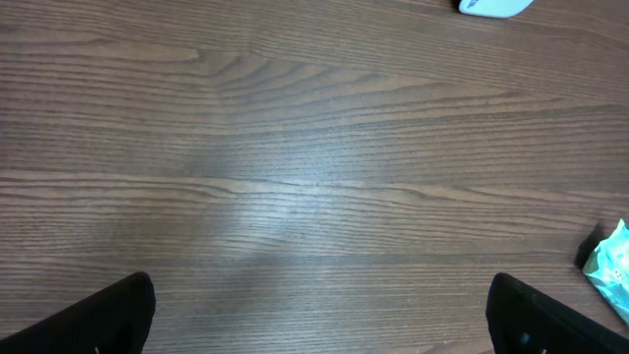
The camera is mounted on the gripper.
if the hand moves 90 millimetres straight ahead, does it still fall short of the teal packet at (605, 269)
yep
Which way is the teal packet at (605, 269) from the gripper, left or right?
right
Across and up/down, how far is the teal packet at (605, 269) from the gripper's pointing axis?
right: 331 millimetres, then down: 181 millimetres
